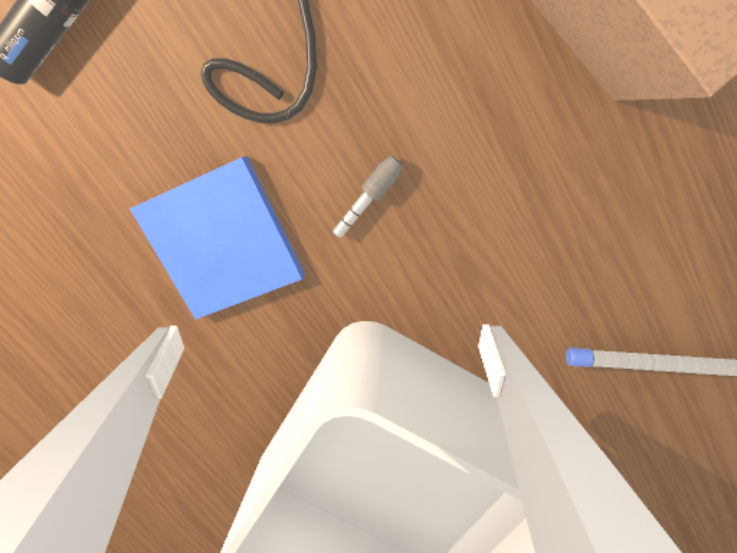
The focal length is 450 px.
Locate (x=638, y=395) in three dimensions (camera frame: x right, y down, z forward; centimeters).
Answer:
(16.6, 7.3, 27.4)

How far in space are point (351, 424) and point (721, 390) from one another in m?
0.228

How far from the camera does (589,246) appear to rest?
0.245 m

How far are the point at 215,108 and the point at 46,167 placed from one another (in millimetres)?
110

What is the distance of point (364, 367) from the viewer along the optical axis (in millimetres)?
224

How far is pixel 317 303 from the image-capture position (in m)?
0.272

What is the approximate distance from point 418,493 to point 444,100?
258 mm

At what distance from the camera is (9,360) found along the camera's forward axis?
31.0 centimetres

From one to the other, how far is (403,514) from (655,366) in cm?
19.6

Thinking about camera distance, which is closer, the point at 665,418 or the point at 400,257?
the point at 400,257

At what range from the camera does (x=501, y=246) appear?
0.818 feet

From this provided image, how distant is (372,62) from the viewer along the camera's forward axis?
22.2 cm

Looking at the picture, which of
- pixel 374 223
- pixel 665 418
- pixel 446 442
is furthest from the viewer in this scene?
pixel 665 418

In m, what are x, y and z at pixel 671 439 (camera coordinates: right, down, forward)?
(0.193, 0.104, 0.283)

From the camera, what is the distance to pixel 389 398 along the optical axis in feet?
0.690

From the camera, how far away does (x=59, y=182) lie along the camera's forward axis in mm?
260

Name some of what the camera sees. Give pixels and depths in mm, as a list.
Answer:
- tile (219, 239): 254 mm
- battery (33, 35): 215 mm
- bin (380, 471): 310 mm
- plug (372, 189): 232 mm
- pencil (651, 362): 255 mm

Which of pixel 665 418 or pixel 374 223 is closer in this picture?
pixel 374 223
